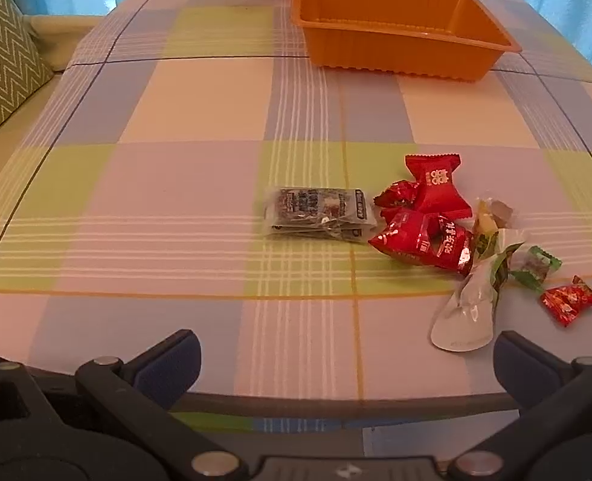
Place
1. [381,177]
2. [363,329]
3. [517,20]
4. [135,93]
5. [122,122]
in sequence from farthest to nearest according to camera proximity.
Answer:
[517,20] → [135,93] → [122,122] → [381,177] → [363,329]

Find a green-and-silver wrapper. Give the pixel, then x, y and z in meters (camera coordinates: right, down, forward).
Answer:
(472, 308), at (0.119, 0.047, 0.289)

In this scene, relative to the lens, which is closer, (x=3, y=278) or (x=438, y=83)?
(x=3, y=278)

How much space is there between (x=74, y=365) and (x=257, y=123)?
11.34 inches

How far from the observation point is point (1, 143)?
0.953 m

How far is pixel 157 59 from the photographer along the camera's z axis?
0.530m

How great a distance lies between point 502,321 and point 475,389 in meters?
0.061

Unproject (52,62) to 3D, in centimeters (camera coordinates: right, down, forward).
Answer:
(-74.9, -52.0, 114.1)

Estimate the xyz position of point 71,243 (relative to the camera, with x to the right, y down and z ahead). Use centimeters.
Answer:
(-18.5, 0.4, 33.7)

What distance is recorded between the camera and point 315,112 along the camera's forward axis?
46.0 cm

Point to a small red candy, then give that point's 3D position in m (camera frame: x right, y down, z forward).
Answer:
(570, 298), at (0.204, 0.046, 0.290)

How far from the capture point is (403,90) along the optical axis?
496 millimetres

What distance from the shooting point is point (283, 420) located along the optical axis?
270mm

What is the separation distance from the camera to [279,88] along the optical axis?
1.607 ft

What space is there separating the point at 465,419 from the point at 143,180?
12.79 inches

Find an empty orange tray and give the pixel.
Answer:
(402, 23)

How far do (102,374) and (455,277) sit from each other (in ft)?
0.934

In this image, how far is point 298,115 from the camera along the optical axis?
0.455 meters

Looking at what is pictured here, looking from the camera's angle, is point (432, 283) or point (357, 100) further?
point (357, 100)

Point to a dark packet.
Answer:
[320,213]

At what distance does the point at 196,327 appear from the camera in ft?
0.968
